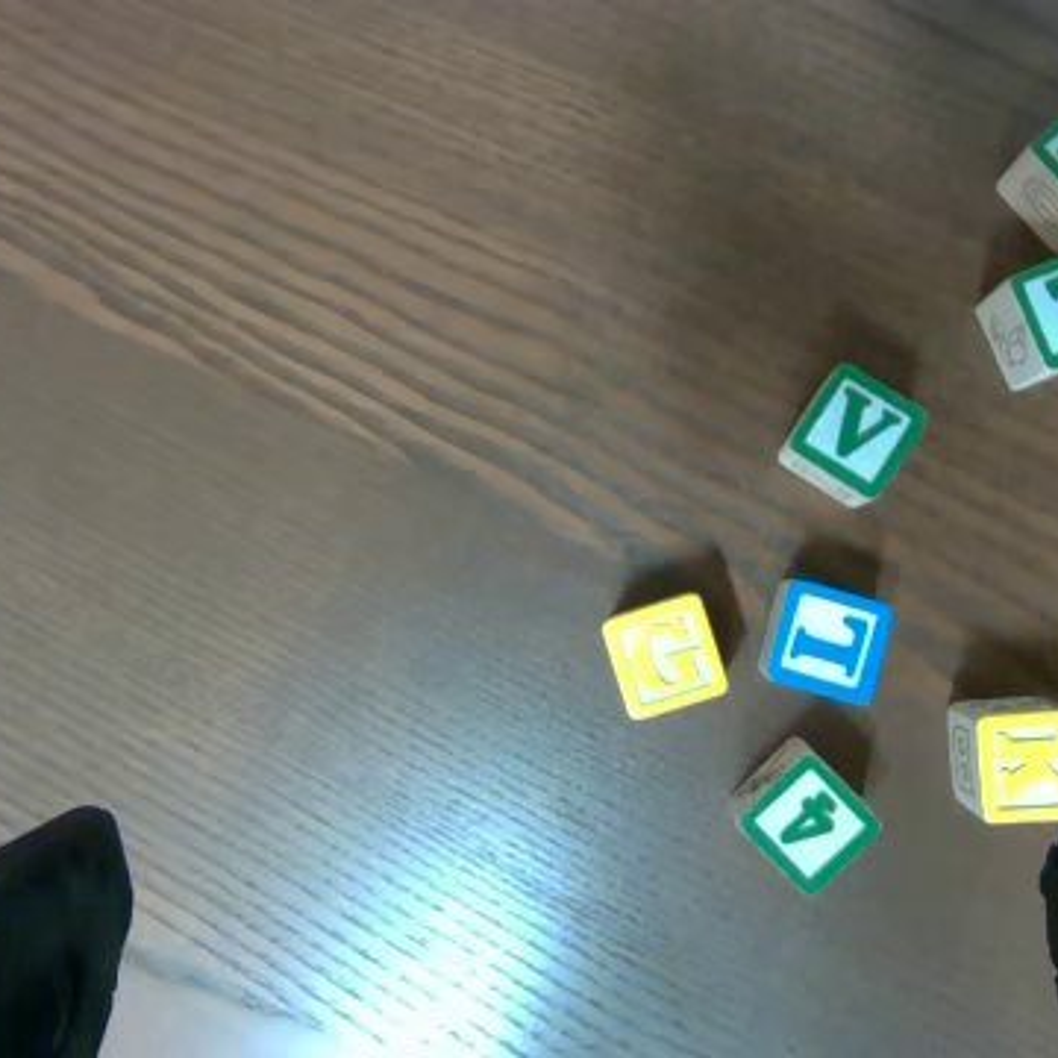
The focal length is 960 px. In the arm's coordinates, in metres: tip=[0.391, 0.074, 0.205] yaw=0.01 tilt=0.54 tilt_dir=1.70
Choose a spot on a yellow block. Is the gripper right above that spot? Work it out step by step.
Yellow block: at (659, 636)
Spot straight below the gripper: (616, 695)
Gap right in the image ≈ 0.013 m
Gap up in the image ≈ 0.017 m
Image right, in the arm's axes = (cos(yaw), sin(yaw)) = (cos(0.01), sin(0.01)) = (1.000, 0.010)
Image up, in the arm's axes = (-sin(yaw), cos(yaw)) = (-0.010, 1.000)
Move = gap right × image right + gap up × image up = 0.013 × (1.000, 0.010) + 0.017 × (-0.010, 1.000) = (0.013, 0.017) m
New position = tip + move = (0.391, 0.074) + (0.013, 0.017) = (0.404, 0.091) m
Distance to move = √(0.013² + 0.017²) = 0.021 m
Lined up (within 0.02 m)? 0.021 ≥ 0.02, so no
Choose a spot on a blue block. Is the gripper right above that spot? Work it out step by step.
Blue block: at (827, 636)
Spot straight below the gripper: (616, 695)
Gap right in the image ≈ 0.060 m
Gap up in the image ≈ 0.017 m
Image right, in the arm's axes = (cos(yaw), sin(yaw)) = (cos(0.01), sin(0.01)) = (1.000, 0.010)
Image up, in the arm's axes = (-sin(yaw), cos(yaw)) = (-0.010, 1.000)
Move = gap right × image right + gap up × image up = 0.060 × (1.000, 0.010) + 0.017 × (-0.010, 1.000) = (0.060, 0.018) m
New position = tip + move = (0.391, 0.074) + (0.060, 0.018) = (0.451, 0.092) m
Distance to move = √(0.060² + 0.018²) = 0.063 m
Lined up (within 0.02 m)? 0.063 ≥ 0.02, so no
